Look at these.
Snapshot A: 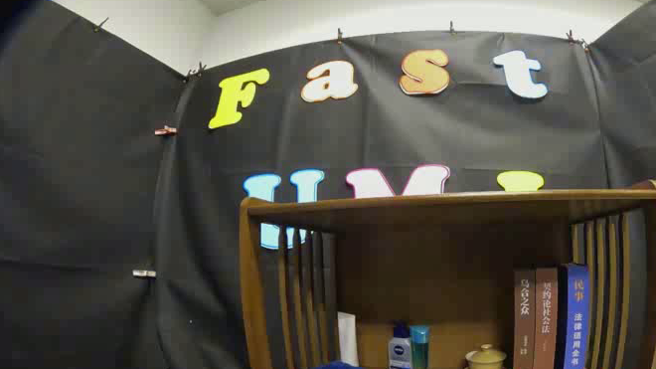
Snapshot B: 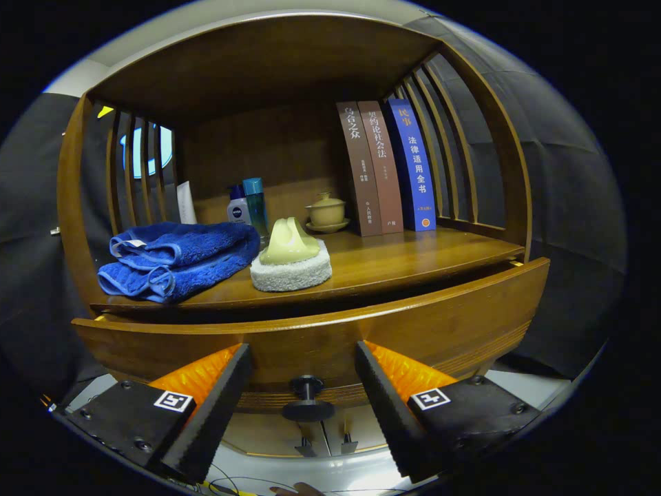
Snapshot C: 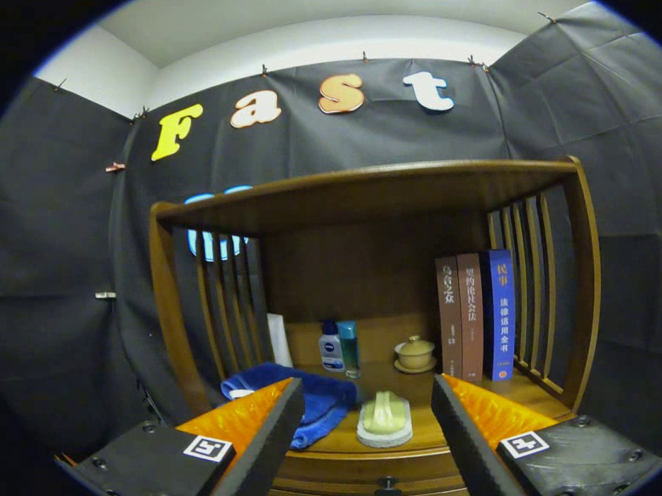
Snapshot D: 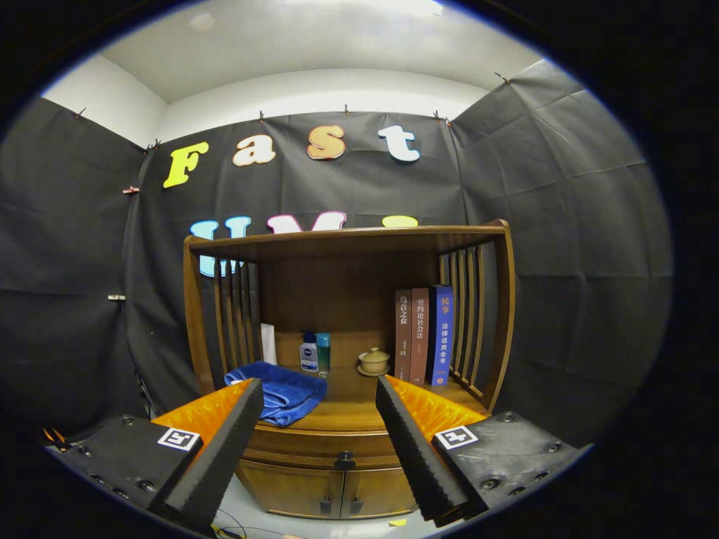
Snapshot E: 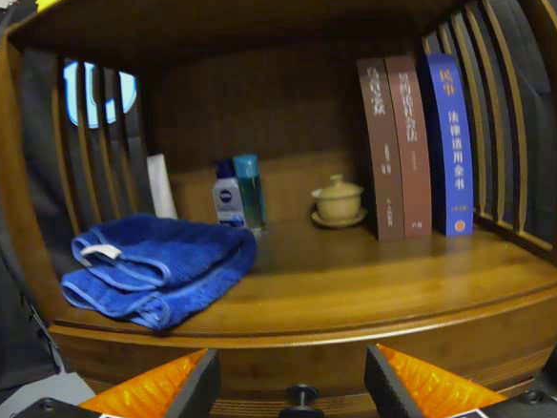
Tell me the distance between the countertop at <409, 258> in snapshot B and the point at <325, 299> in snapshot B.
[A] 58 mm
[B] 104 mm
B
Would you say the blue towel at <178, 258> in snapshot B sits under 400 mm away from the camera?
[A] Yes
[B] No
A
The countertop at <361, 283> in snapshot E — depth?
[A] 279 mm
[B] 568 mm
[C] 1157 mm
A
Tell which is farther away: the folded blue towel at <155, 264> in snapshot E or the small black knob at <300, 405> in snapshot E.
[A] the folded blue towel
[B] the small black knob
A
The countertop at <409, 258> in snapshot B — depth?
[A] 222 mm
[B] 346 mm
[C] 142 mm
A
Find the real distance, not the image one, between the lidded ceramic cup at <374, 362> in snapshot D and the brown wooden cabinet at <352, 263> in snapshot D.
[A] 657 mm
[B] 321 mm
B
